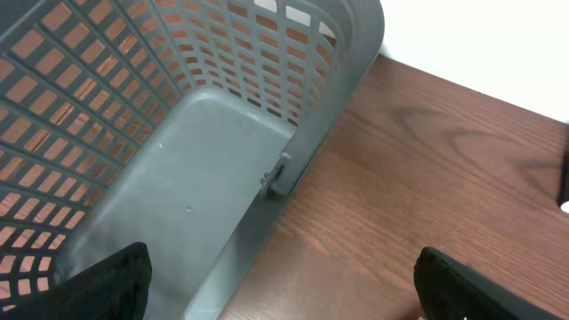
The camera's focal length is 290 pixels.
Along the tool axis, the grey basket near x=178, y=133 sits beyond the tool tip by 0.358 m.
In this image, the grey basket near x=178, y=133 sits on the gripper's left.
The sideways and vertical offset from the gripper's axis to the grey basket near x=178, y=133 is 0.173 m to the left and 0.091 m down.
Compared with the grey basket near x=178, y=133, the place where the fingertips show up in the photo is lower.
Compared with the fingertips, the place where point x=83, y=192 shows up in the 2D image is higher.
